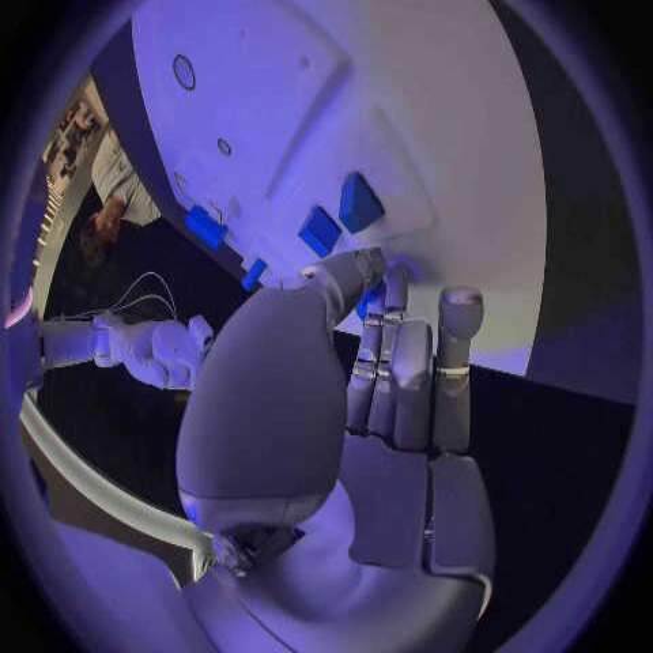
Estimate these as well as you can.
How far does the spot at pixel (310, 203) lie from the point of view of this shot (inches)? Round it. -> 4 in
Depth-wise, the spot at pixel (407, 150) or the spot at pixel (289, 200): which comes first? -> the spot at pixel (407, 150)
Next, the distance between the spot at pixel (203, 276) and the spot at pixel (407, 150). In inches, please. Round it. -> 28 in
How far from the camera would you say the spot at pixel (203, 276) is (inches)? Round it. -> 22 in
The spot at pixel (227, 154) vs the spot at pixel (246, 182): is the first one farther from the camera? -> no
